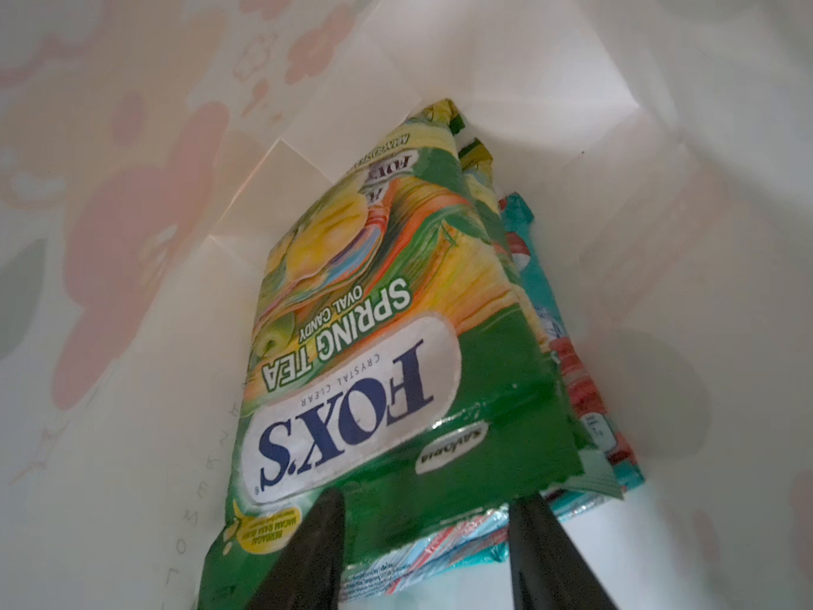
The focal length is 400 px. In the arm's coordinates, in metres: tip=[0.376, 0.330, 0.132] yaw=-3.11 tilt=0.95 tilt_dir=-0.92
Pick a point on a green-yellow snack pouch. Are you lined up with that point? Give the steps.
Green-yellow snack pouch: pixel (405, 402)
Going straight down, the gripper lands at: (455, 497)
Offset right in the image ≈ -0.023 m
Offset up in the image ≈ 0.023 m
Image right, in the arm's axes = (cos(yaw), sin(yaw)) = (cos(-3.11), sin(-3.11)) = (-1.000, -0.032)
Image up, in the arm's axes = (-sin(yaw), cos(yaw)) = (0.032, -1.000)
Move = offset right × image right + offset up × image up = -0.023 × (-1.000, -0.032) + 0.023 × (0.032, -1.000) = (0.024, -0.022) m
New position = tip + move = (0.376, 0.330) + (0.024, -0.022) = (0.400, 0.308) m
Length of the move = √(0.024² + (-0.022)²) = 0.033 m
Lined up (within 0.02 m)? 0.033 ≥ 0.02, so no
